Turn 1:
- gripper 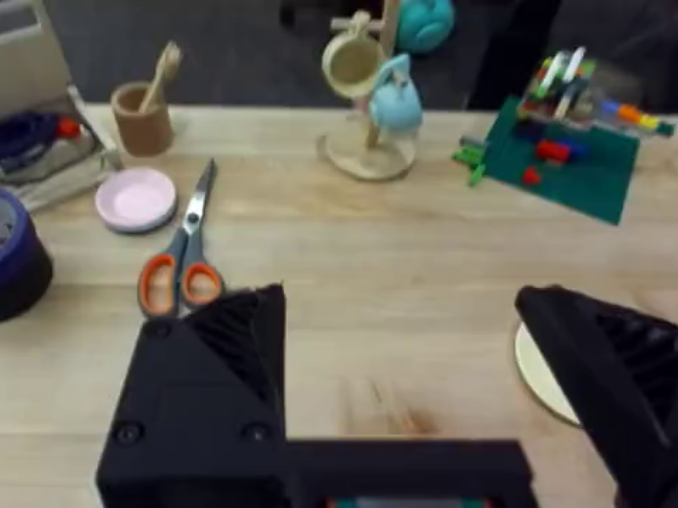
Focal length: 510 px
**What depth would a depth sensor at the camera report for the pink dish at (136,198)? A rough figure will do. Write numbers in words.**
fifty-three centimetres

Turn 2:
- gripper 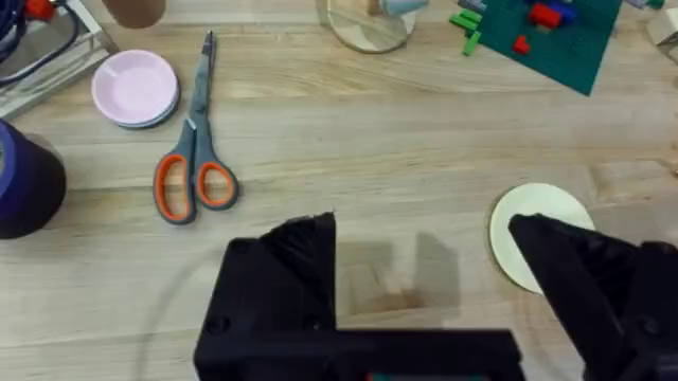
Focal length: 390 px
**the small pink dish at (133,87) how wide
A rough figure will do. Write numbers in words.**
eight centimetres

